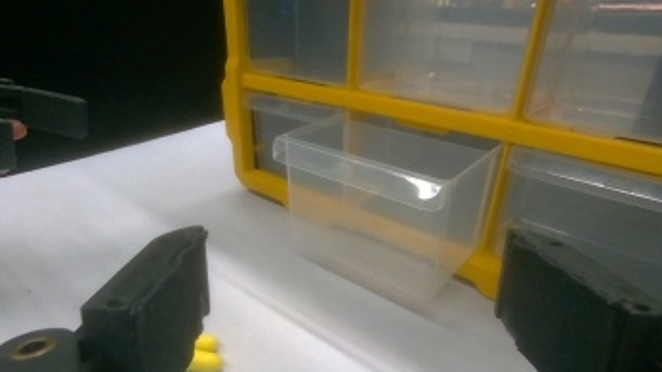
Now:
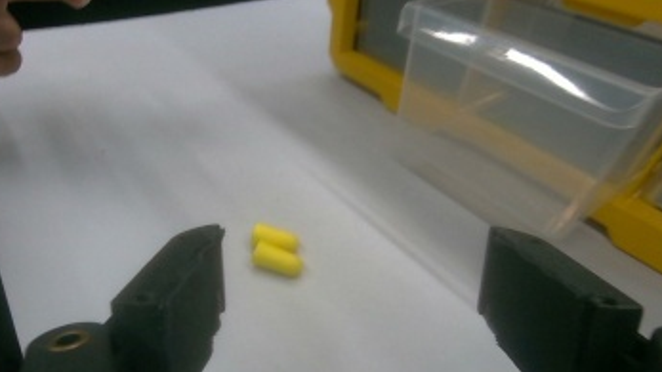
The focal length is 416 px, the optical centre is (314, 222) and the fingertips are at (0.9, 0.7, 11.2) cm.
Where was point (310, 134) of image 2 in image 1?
[223, 245]
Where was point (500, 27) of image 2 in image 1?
[360, 143]
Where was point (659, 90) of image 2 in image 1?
[451, 181]
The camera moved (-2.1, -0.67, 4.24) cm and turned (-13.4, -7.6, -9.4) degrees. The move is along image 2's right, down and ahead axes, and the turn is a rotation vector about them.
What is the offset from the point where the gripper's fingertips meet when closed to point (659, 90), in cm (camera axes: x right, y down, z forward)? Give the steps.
Same point in image 1: (451, 181)
Lens distortion: small
With the camera's turn undone = (451, 181) rotated by (13.4, 7.6, 9.4) degrees = (538, 104)
Disparity in x = 538 − 659 = -121 px
Pixels from centre = 538 − 314 = 224 px
Depth = (focal length × move right − pixels from centre × move ahead) ÷ disparity = (416 × (-2.1) − 224 × 4.24) ÷ (-121) = (-873.6 − 949.76) ÷ (-121) = -1823.36 ÷ (-121) = 15.1 cm
Right of the camera ≈ 12.7 cm
Down from the camera ≈ -4.8 cm
From the fingertips = (right, down, depth) − fingertips = (12.7, -4.8, 15.1) − (0.9, 0.7, 11.2) = (11.8, -5.5, 3.9) cm
If I closed now, would that point be between the fingertips? no
